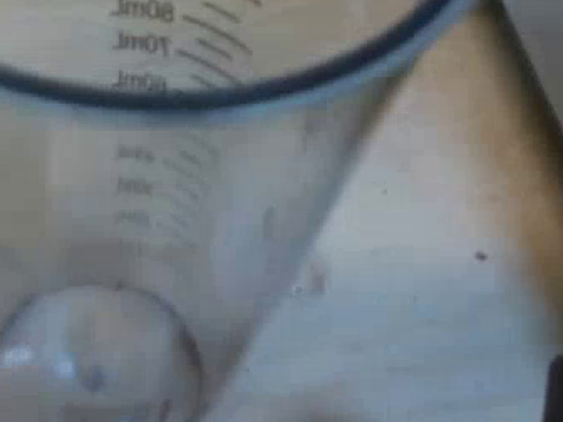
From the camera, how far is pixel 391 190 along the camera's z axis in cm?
19.9

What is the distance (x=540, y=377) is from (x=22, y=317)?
0.300ft

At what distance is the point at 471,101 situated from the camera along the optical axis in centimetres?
21.3

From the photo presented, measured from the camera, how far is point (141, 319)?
0.175 meters

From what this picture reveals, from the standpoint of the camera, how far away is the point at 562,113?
18.7cm

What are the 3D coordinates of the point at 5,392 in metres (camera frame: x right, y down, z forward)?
(-0.045, 0.030, 0.164)

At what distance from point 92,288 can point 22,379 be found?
20mm

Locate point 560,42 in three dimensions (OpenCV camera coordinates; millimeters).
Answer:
(49, -30, 185)

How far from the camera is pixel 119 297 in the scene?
0.177m

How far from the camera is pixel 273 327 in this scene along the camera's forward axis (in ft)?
0.589

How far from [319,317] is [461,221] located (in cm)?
3.6

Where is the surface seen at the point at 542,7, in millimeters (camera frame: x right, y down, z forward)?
(47, -37, 188)

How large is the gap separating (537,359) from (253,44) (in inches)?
3.25

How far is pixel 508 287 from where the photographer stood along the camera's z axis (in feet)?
0.631

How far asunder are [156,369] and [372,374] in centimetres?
3.8

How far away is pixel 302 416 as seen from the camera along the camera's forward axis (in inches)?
6.78

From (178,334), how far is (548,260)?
72mm

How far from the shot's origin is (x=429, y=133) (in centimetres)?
20.7
